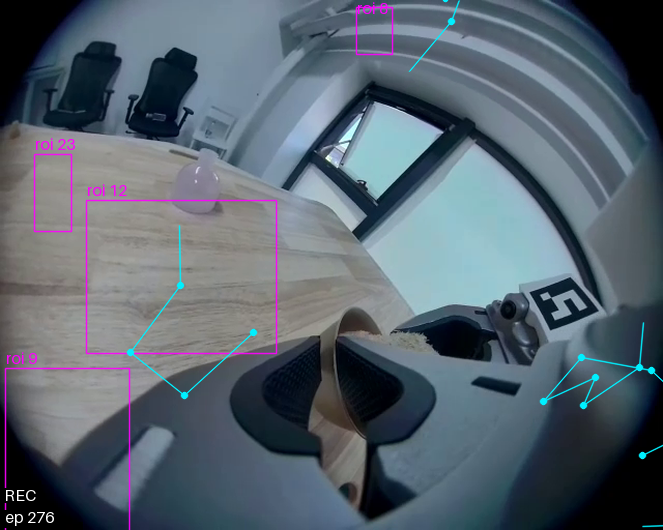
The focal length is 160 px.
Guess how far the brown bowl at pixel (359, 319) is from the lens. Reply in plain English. Roughly 0.147 metres.
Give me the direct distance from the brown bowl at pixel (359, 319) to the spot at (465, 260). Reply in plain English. 0.963 metres
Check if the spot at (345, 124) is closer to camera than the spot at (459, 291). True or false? False.
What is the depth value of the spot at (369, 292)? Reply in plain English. Approximately 0.437 metres.
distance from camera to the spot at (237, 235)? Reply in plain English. Estimated at 0.237 metres.
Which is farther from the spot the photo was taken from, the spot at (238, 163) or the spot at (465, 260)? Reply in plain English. The farther one is the spot at (238, 163).
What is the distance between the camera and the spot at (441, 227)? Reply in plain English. Maybe 0.818 metres.
